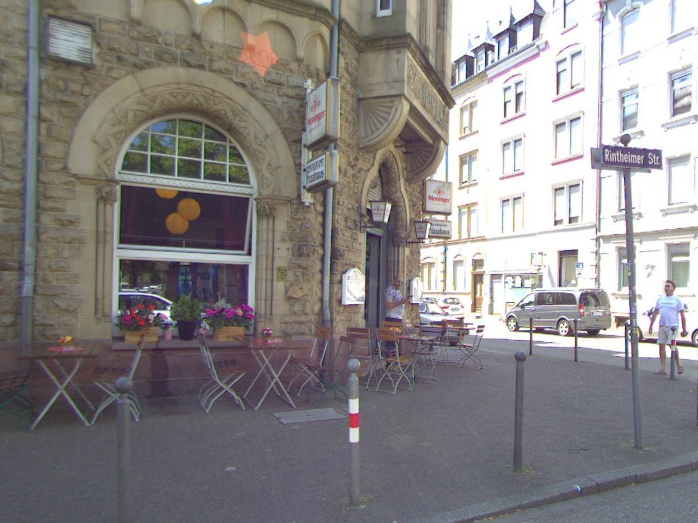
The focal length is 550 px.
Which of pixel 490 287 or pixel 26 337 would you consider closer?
pixel 26 337

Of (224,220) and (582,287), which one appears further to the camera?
(582,287)

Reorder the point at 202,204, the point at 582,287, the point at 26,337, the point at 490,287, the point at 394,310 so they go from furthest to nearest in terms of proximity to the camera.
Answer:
the point at 490,287
the point at 582,287
the point at 202,204
the point at 394,310
the point at 26,337

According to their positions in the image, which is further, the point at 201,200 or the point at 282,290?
the point at 201,200

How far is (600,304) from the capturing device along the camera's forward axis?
2151 cm

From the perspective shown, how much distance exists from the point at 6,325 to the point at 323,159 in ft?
13.5

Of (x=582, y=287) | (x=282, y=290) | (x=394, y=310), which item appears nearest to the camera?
(x=282, y=290)

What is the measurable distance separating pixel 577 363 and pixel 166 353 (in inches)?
325

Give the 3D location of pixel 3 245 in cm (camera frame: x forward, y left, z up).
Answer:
(666, 389, 16)

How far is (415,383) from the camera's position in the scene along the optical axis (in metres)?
8.27

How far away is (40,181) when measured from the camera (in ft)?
22.4

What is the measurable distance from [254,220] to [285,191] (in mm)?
579

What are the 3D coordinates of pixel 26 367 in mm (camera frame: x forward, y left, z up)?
(6608, 3660, -1175)

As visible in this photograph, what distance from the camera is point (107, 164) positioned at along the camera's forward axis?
23.6 feet

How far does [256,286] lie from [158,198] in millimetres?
5428

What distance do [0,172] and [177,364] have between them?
289 centimetres

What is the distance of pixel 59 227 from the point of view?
6885 millimetres

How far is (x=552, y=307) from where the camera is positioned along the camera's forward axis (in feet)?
73.0

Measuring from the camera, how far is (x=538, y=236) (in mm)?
29710

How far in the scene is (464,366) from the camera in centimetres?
1048

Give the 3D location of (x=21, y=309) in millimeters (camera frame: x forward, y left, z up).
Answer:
(6618, 3695, -536)

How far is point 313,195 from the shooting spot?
827 centimetres

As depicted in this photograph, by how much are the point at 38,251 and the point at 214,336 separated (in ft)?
7.33
